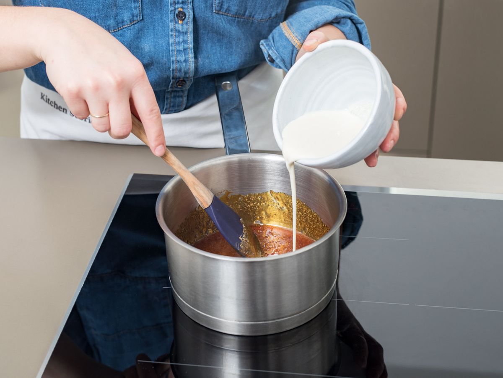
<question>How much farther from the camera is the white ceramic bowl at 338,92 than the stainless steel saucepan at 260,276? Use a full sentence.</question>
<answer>The extra depth of the white ceramic bowl at 338,92 over the stainless steel saucepan at 260,276 is 0.104m.</answer>
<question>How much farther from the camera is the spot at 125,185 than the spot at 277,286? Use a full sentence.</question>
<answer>The extra depth of the spot at 125,185 over the spot at 277,286 is 0.211m.</answer>
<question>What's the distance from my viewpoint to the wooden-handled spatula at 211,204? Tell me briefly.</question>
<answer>The depth of the wooden-handled spatula at 211,204 is 0.726m.</answer>
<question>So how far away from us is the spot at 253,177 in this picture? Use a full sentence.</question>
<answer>From the viewpoint of this photo, the spot at 253,177 is 0.786m away.</answer>
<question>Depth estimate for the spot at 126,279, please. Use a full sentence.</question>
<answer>Seen from the camera, the spot at 126,279 lies at a depth of 0.722m.</answer>
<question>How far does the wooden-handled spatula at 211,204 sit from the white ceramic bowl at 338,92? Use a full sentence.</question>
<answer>The actual distance between the white ceramic bowl at 338,92 and the wooden-handled spatula at 211,204 is close to 0.156m.</answer>
